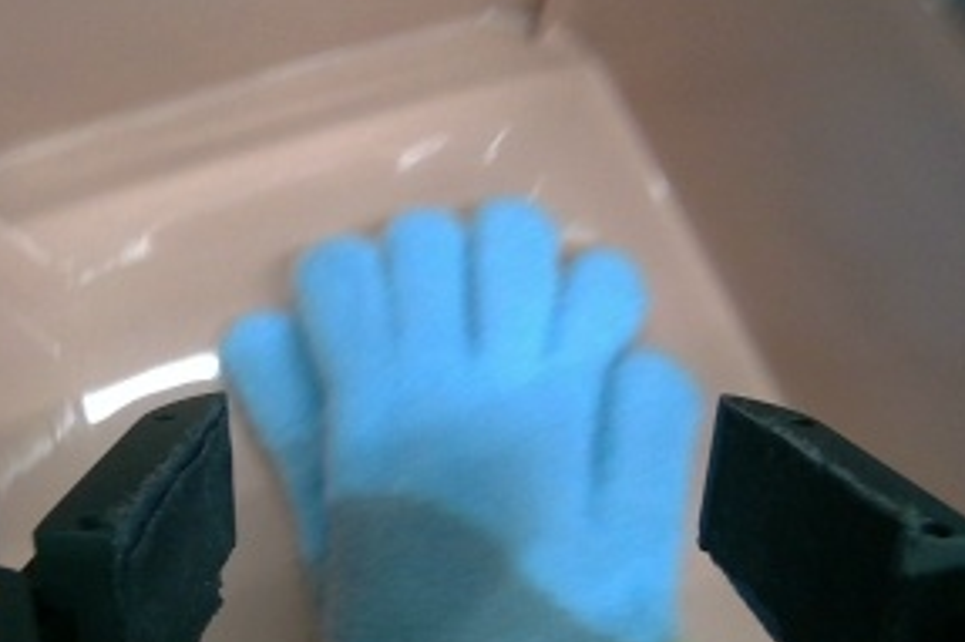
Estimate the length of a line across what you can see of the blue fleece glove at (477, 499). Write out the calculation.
Actual size ≈ 8.3 cm
Edge pixels: (290, 499), (687, 499)
Size in pixels = 687 - 290 = 397 px
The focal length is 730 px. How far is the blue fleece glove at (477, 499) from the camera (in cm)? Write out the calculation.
Depth = focal length · actual size / size in pixels = 730 · 8.3 / 397 = 15.3 cm
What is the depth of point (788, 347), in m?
0.169
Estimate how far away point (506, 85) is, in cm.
19.1
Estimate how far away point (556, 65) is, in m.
0.193
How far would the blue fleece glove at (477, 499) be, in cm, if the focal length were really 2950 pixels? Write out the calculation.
Depth = focal length · actual size / size in pixels = 2950 · 8.3 / 397 = 61.7 cm
